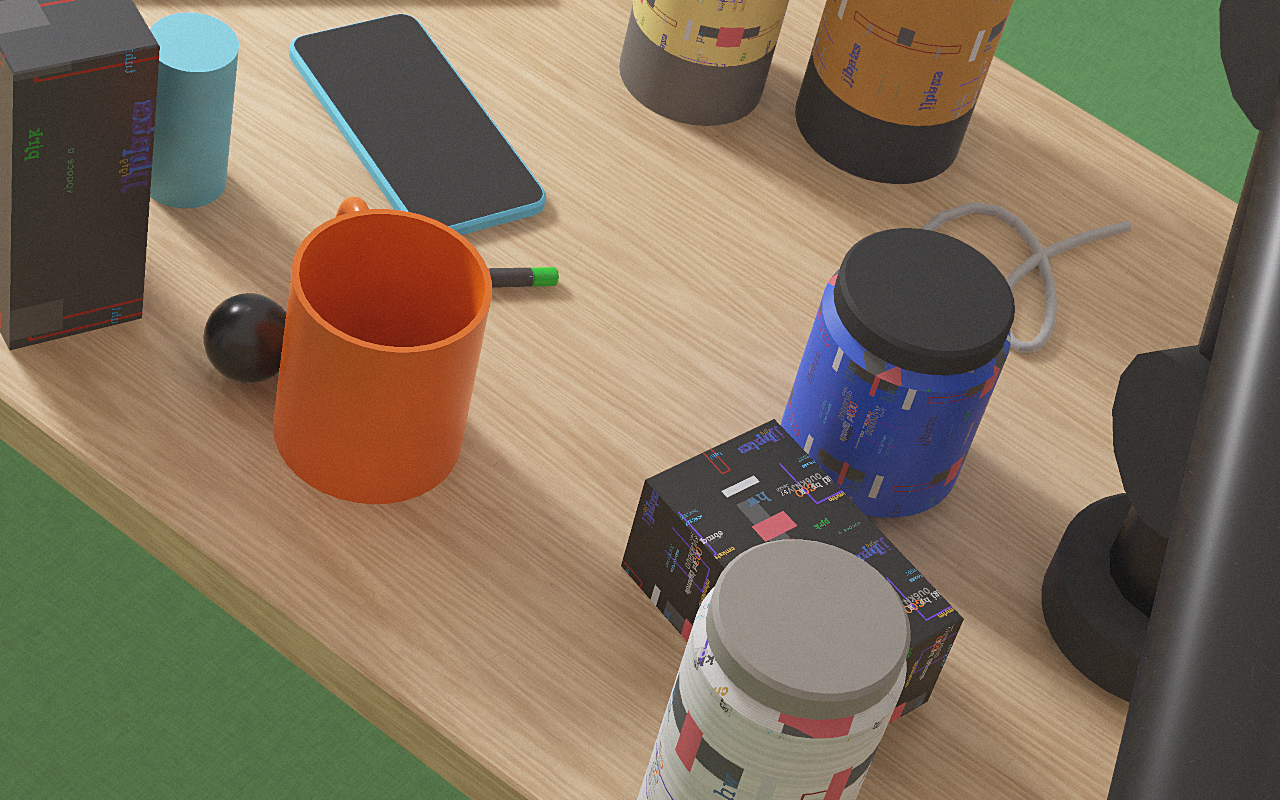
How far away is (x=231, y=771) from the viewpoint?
194.0 centimetres

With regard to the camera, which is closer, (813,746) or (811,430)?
(813,746)

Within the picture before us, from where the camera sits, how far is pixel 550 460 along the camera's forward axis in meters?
1.183

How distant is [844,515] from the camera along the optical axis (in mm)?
1113

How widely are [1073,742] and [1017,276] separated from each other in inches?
10.88

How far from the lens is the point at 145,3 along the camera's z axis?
134.1 cm

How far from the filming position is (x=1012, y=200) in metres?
1.360

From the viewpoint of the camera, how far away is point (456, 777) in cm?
108.6

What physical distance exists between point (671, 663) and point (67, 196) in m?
0.320

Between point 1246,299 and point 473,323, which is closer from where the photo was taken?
point 1246,299

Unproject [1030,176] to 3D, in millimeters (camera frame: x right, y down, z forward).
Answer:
(202, -116, 1376)

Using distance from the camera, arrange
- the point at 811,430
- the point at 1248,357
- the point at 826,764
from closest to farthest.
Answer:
the point at 1248,357 < the point at 826,764 < the point at 811,430

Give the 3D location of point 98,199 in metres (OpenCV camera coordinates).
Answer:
(-0.229, -0.085, 1.126)

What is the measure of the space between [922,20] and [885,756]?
1.220 feet

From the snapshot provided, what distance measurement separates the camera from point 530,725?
1.084m

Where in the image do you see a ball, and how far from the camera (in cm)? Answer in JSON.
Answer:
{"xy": [246, 337], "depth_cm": 115.3}

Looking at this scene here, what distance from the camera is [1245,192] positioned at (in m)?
1.021

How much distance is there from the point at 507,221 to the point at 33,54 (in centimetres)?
28.6
